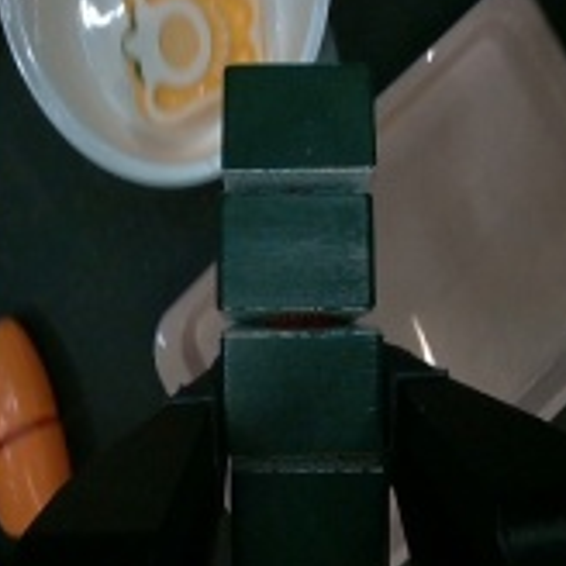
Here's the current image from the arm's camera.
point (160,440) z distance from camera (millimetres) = 99
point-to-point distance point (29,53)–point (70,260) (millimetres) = 81
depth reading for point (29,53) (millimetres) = 246
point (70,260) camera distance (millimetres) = 285
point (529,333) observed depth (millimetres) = 311
